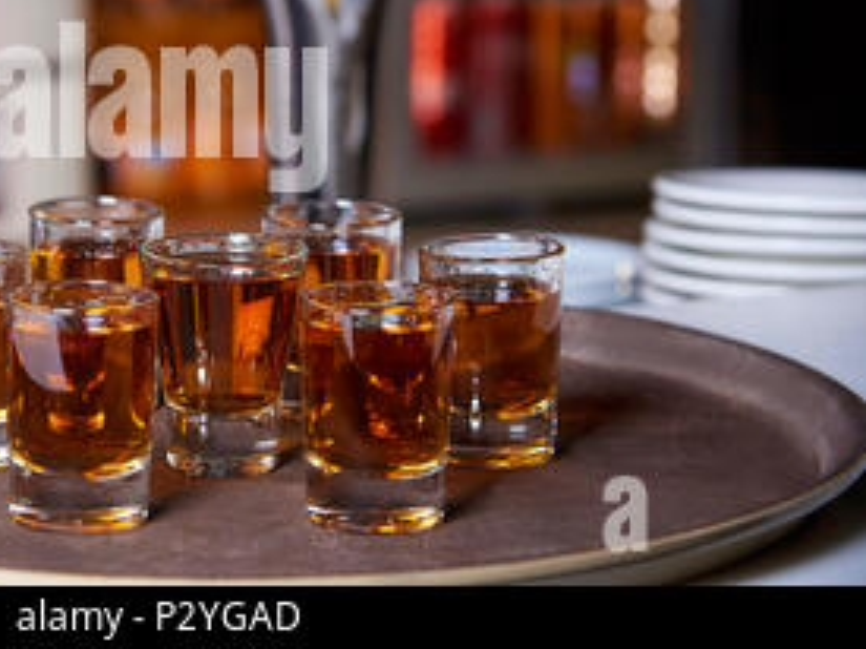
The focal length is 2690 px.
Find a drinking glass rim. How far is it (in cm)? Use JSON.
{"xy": [228, 256], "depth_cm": 82.9}
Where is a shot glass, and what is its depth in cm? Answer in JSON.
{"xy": [80, 404], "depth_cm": 77.4}
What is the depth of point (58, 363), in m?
0.776
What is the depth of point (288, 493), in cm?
79.9
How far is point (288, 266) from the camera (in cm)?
82.8
